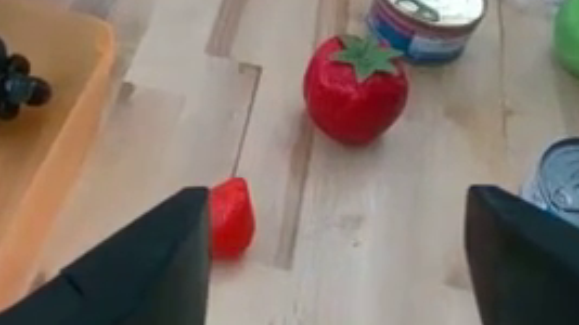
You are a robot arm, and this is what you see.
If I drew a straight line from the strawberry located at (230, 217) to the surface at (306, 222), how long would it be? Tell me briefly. They're about 6.3 cm apart.
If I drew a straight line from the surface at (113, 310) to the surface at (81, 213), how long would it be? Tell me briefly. They're about 34.5 cm apart.
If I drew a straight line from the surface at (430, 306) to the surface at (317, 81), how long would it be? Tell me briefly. They're about 14.7 cm apart.
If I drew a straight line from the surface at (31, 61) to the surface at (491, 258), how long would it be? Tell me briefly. They're about 38.1 cm apart.
